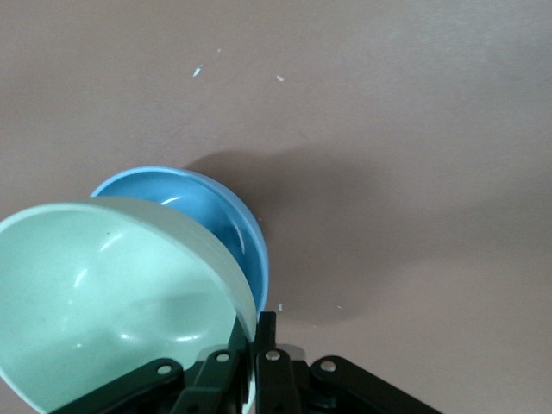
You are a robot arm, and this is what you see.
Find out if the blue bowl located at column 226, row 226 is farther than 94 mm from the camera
yes

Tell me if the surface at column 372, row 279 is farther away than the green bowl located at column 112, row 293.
yes

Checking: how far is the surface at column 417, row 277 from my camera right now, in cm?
I'd say 23.6 cm.

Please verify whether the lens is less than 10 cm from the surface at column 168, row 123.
no

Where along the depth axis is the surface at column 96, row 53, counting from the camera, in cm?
About 23.7 cm from the camera.

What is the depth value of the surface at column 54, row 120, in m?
About 0.255 m from the camera.

